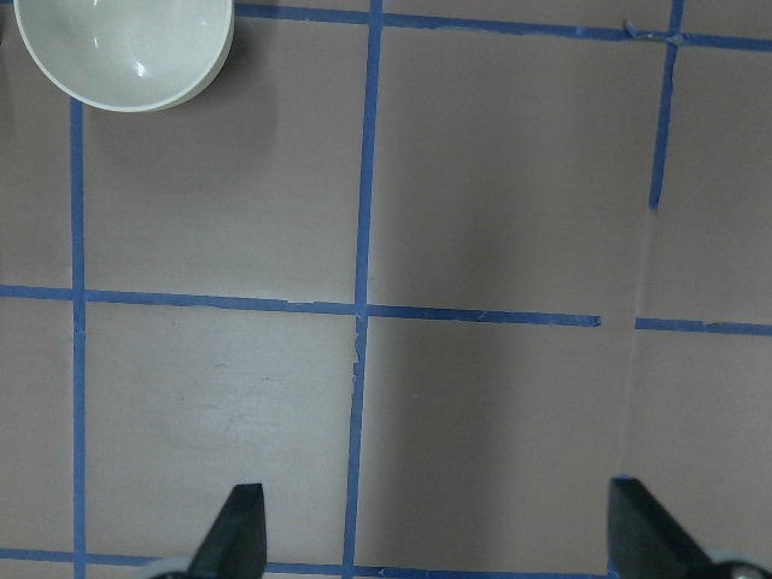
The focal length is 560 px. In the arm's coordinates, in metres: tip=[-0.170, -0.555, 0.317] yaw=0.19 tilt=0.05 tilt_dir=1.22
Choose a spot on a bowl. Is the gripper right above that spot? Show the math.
Bowl: pixel (133, 48)
Spot straight below the gripper: (396, 332)
Offset right in the image ~ -0.209 m
Offset up in the image ~ 0.237 m
Image right, in the arm's axes = (cos(yaw), sin(yaw)) = (cos(0.19), sin(0.19)) = (0.982, 0.189)
Image up, in the arm's axes = (-sin(yaw), cos(yaw)) = (-0.189, 0.982)
Move = offset right * image right + offset up * image up = -0.209 * (0.982, 0.189) + 0.237 * (-0.189, 0.982) = (-0.250, 0.193) m
Goal = tip + move = (-0.170, -0.555) + (-0.250, 0.193) = (-0.420, -0.362) m
Distance to move = sqrt((-0.250)**2 + 0.193**2) = 0.316 m
Lined up (within 0.02 m)? 0.316 >= 0.02, so no
